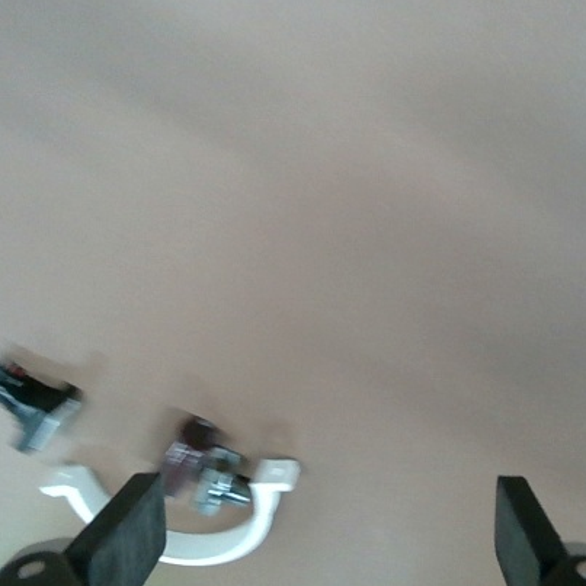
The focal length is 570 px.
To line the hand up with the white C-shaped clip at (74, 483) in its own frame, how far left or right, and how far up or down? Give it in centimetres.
21.5 cm to the left, 10.7 cm down
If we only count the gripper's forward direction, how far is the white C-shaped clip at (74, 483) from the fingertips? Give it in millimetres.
~260 mm
